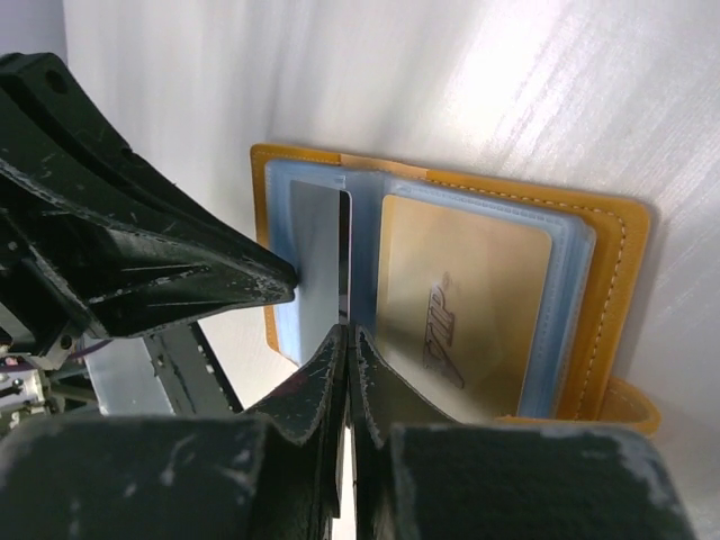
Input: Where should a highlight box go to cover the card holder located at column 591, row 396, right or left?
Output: right
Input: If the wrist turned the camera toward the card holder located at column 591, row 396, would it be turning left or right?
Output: right
